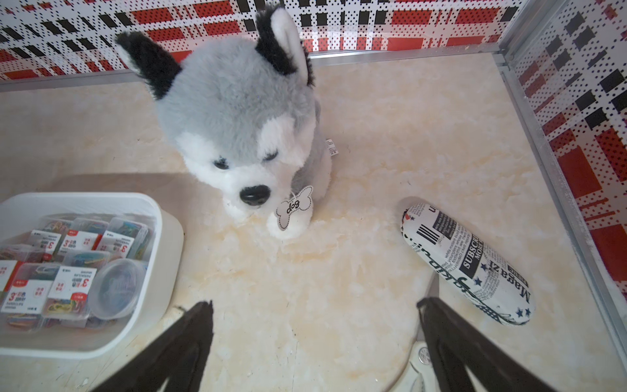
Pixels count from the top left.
In this image, the newsprint-patterned roll seen at (x=469, y=265) sits on the gripper's right.
The small round tub seen at (x=113, y=288) lies roughly 323 mm from the fingertips.
